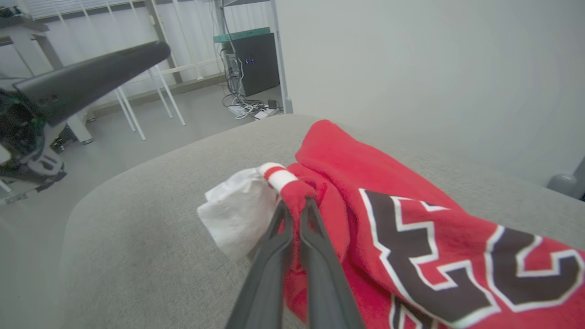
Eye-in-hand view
- is the point at 147,215 behind the point at 488,60 depth-wise
= No.
- Quick one: depth of the point at 226,291 (metres)?
= 0.182
- Which one's nearer, the point at 155,268 or the point at 367,116?
= point at 155,268
- Depth to the point at 461,124, please. Use metres.
= 0.547
- depth from camera for the point at 425,16
Use metres.
= 0.507
